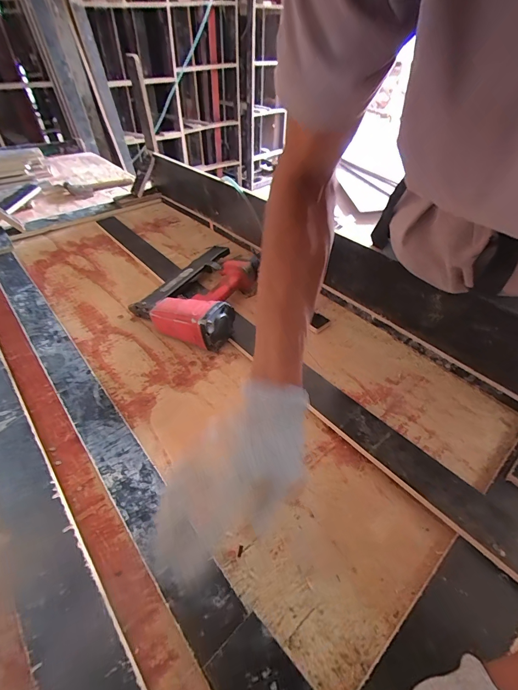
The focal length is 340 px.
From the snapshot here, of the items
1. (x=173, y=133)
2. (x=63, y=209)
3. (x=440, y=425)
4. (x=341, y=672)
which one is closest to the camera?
(x=341, y=672)

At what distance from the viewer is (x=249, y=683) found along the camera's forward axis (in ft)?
0.976

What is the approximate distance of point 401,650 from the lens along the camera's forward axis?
12.69 inches

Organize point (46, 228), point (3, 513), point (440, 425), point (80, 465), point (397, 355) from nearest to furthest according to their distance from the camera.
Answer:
point (3, 513) → point (80, 465) → point (440, 425) → point (397, 355) → point (46, 228)

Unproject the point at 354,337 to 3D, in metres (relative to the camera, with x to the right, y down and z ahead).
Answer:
(0.194, -0.015, 0.684)

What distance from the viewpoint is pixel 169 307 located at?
0.632m

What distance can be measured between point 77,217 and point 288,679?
46.09 inches

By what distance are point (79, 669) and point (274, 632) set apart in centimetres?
18.4

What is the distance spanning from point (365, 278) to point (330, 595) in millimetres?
523

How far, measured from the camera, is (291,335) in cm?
34.3

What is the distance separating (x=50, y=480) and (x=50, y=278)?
55.8 centimetres

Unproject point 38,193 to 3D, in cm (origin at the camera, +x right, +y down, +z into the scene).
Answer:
(-72.7, -49.8, 111.2)

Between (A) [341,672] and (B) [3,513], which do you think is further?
(B) [3,513]

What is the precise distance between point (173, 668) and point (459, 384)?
0.575 meters

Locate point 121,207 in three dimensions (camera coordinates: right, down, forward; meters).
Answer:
(-0.461, -0.461, 1.132)

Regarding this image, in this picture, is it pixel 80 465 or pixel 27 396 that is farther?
pixel 27 396

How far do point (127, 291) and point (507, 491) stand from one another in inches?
31.04

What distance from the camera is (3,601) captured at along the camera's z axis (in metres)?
0.353

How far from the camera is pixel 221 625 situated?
0.334 metres

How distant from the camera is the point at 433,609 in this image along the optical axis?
34.8 centimetres

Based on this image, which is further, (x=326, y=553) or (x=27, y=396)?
(x=27, y=396)

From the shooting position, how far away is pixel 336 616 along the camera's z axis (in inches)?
13.95

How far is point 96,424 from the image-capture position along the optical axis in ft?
1.630
